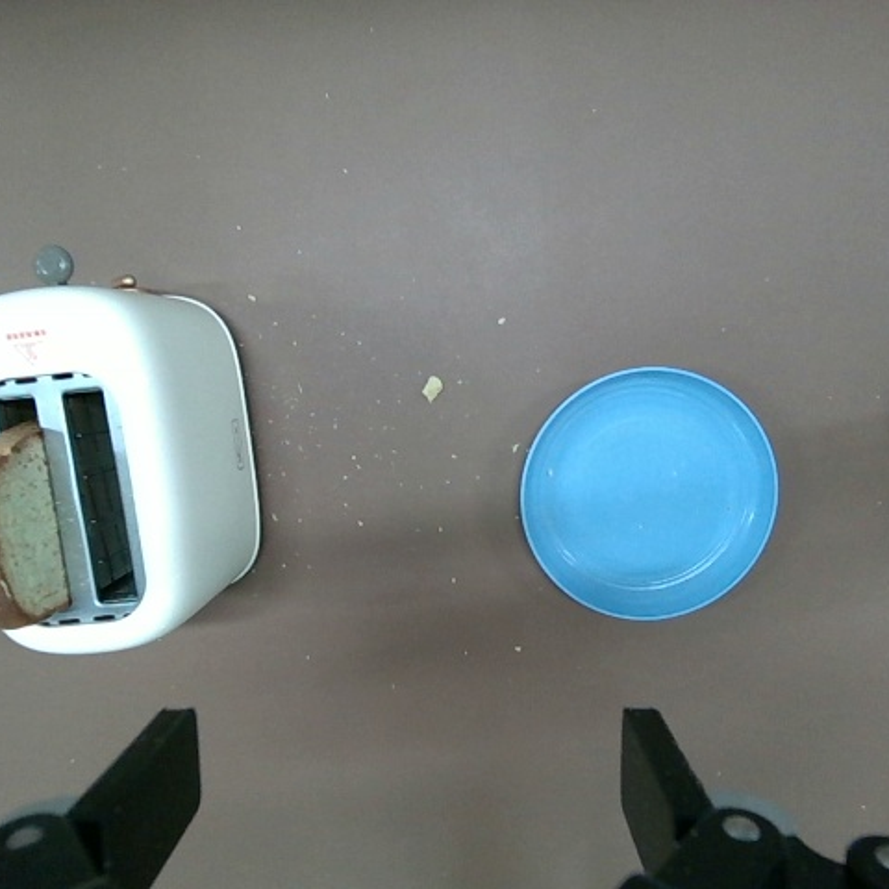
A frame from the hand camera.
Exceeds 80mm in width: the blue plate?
yes
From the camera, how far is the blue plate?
566mm
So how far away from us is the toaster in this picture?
411mm
